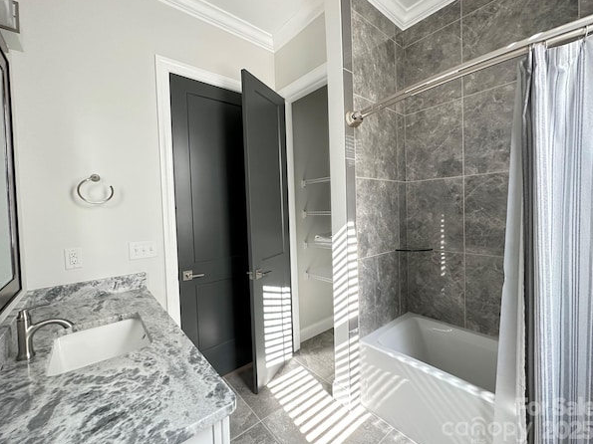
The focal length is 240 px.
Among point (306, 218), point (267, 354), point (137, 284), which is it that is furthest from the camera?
point (306, 218)

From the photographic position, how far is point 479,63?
3.30 feet

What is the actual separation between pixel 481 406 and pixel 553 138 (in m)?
1.17

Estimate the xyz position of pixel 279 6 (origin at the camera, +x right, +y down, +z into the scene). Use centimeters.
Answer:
(-12, -158, 175)

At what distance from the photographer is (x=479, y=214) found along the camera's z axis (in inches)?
64.5

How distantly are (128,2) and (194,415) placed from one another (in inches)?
85.5

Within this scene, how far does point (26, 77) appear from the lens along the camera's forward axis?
1.22m

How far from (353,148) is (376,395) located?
1554mm

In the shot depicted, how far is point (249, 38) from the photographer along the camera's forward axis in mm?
1982

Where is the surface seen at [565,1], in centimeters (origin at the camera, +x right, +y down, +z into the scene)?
(145, -119, 128)

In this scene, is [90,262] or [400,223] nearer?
[90,262]

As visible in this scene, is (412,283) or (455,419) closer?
(455,419)

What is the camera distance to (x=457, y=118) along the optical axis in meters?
1.70

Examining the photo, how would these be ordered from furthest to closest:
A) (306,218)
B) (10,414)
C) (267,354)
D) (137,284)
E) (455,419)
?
(306,218) → (267,354) → (137,284) → (455,419) → (10,414)

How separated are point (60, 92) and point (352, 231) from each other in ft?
5.89

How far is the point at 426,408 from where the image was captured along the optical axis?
1.30m

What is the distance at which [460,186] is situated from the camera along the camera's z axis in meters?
1.71

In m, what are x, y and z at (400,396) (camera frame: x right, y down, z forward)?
(0.59, 0.99, 1.40)

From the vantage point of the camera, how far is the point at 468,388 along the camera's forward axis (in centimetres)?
117

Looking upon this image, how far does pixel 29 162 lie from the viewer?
123 cm

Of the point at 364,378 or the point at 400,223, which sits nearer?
the point at 364,378

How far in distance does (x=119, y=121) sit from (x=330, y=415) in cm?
222

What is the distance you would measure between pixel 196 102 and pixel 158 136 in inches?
15.5
